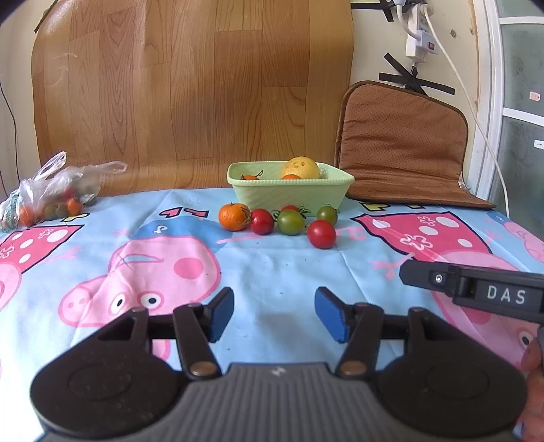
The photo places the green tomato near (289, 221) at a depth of 27.9 centimeters.
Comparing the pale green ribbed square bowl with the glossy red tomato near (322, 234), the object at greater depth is the pale green ribbed square bowl.
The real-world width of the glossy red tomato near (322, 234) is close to 3.0 centimeters.
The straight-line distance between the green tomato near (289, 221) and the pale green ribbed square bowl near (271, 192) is 5.1 centimeters.
